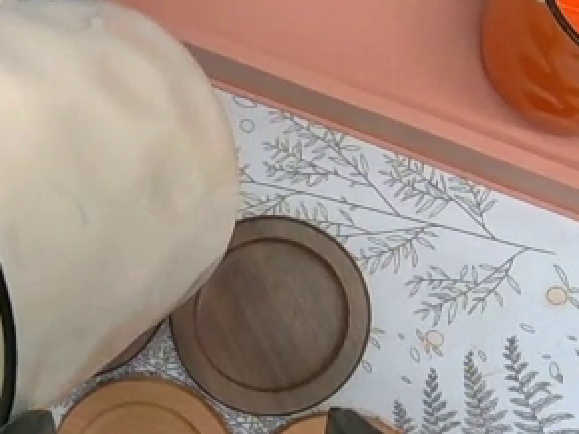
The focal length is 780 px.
**Please report the distance between the lens and the point at 100,38. In centimetres, please. Roughly is fine.**
Looks like 17cm.

**the depth at the point at 213,343, in centimetres? Roughly is fine.**
About 35cm from the camera.

**Guess how far the point at 345,297 is from the lens. In centimetres, please. Roughly is fine.**
35cm or so.

**The point at 327,399 — depth, in centimetres? Roughly is fine.**
Looks like 35cm.

